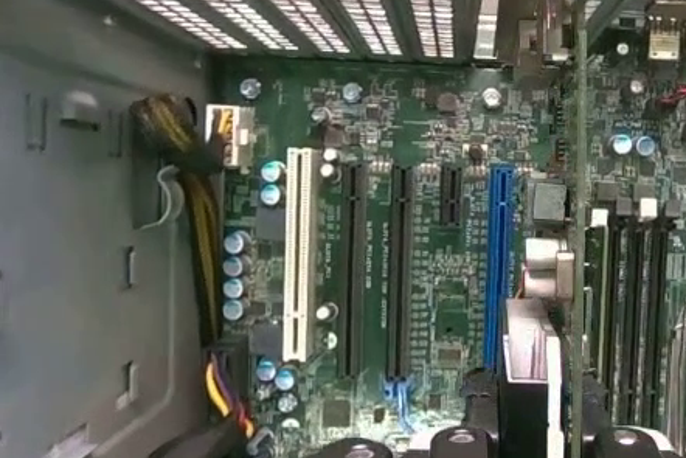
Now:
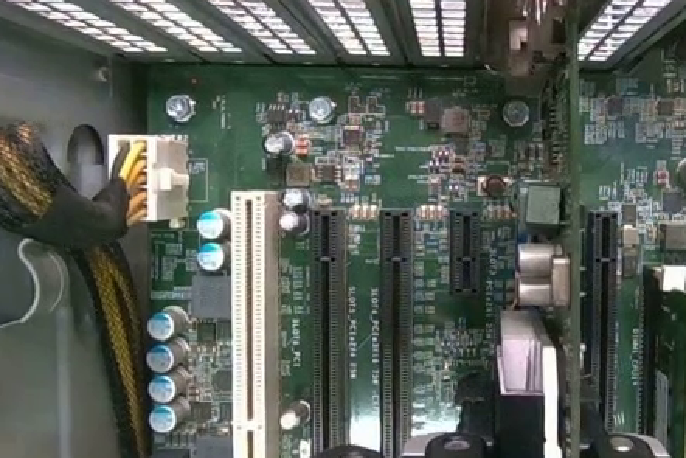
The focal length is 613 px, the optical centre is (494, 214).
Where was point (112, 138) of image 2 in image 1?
[209, 107]
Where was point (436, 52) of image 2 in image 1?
[434, 53]
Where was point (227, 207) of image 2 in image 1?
[282, 160]
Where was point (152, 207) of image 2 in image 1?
[235, 156]
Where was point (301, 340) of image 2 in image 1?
[332, 259]
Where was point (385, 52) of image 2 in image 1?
[399, 52]
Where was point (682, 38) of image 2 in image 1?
[613, 47]
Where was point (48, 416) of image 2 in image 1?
[164, 295]
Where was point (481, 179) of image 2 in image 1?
[465, 146]
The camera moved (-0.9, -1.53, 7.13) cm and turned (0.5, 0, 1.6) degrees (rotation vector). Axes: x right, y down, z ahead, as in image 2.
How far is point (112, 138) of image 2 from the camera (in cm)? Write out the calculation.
Same point in image 1: (209, 107)
Lens distortion: small
Corrected for the turn = (209, 107) rotated by (-0.5, 0, -1.6) degrees = (207, 120)
Shift in x = 207 - 112 = 95 px
Pixels from centre = 207 - 494 = -287 px
Depth = (focal length * move right - pixels from centre * move ahead) / shift = (613 * (-0.9) - (-287) * 7.13) / 95 = (-551.7 - (-2046.31)) / 95 = 1494.61 / 95 = 15.7 cm
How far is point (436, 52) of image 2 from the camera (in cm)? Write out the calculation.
Same point in image 1: (434, 53)
Lens distortion: small
Corrected for the turn = (434, 53) rotated by (-0.5, 0, -1.6) degrees = (430, 60)
Shift in y = 60 - 52 = 8 px, too small to triangulate
Depth by eye ≈ 16.6 cm
